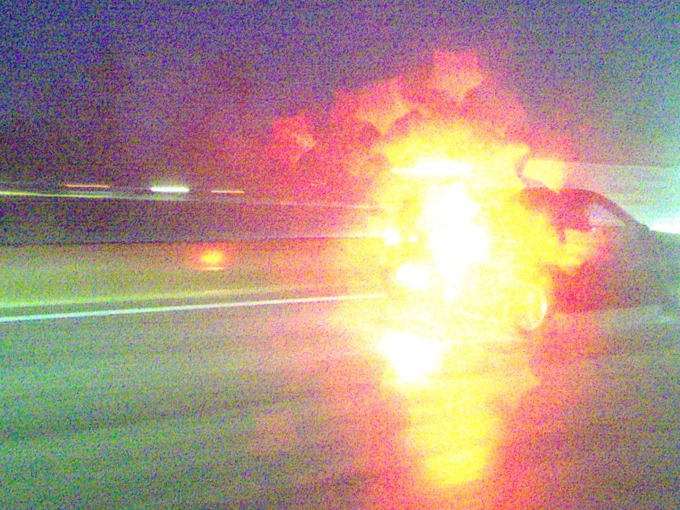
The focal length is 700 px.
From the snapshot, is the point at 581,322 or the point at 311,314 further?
the point at 581,322

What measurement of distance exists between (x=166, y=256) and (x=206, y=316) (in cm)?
326

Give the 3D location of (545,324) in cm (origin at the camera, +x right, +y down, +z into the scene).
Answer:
(237, 76, 813)

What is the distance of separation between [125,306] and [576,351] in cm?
566

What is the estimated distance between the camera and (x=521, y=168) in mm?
30293

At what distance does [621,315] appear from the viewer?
8.87 metres

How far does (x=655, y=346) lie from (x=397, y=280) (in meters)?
2.65

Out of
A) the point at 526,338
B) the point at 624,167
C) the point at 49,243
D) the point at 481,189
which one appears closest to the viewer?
the point at 526,338

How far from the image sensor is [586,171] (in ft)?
106

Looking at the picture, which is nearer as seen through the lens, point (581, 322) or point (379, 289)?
point (379, 289)

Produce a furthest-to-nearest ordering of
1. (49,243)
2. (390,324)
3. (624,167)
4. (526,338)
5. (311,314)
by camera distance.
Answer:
(624,167)
(49,243)
(526,338)
(390,324)
(311,314)

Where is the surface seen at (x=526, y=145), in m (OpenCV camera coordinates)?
(8.15, -4.57, 30.11)

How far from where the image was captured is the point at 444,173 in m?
30.0

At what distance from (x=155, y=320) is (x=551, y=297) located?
14.8ft

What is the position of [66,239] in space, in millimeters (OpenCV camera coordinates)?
(-3933, -229, 10232)

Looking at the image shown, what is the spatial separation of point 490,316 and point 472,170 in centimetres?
2140

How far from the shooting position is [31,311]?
8825 millimetres

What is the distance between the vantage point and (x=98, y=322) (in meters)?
7.82

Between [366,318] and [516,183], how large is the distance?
24.8 metres

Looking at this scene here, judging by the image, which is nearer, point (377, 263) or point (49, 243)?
point (377, 263)

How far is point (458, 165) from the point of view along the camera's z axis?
96.1ft

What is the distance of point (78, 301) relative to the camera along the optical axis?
979 cm

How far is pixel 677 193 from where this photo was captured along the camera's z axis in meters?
35.7
